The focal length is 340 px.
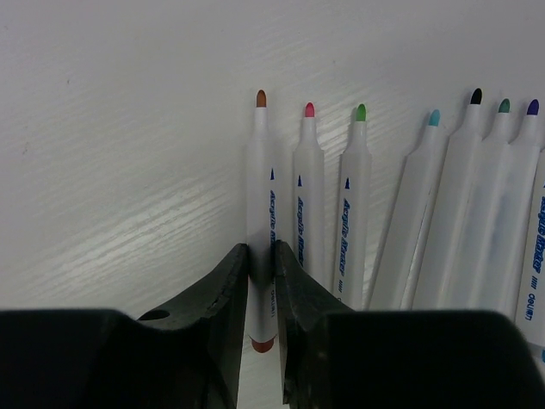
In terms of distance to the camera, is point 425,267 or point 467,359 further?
point 425,267

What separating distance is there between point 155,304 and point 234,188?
6.5cm

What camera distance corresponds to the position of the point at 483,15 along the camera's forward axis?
0.148m

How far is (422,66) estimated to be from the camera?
0.149m

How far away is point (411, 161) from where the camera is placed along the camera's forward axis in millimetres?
151

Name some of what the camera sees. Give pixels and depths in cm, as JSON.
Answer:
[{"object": "uncapped brown-tipped pen", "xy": [262, 188], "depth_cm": 14.4}]

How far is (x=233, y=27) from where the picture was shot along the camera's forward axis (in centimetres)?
14.6

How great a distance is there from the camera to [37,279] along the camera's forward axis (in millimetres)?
153

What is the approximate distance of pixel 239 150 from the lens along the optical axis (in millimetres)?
151

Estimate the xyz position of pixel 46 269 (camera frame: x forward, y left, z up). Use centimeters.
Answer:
(15.3, 10.3, -3.0)

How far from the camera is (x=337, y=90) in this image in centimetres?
14.9

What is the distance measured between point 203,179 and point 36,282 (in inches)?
3.55

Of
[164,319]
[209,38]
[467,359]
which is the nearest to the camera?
[467,359]

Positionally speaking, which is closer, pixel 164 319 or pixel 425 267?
pixel 164 319

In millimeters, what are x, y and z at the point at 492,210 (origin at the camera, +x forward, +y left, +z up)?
(151, -98, -3)

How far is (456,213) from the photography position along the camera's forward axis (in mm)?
150

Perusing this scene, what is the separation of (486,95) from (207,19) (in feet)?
0.416

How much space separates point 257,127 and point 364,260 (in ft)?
0.248
